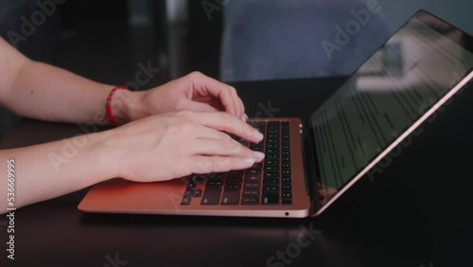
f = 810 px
estimated depth of the red string bracelet at 110,105 (cm):
99.6
the laptop keyboard at 252,178 depth value (cm):
82.8
the laptop keyboard at 252,178 → the red string bracelet at 110,105 length (cm):
25.2
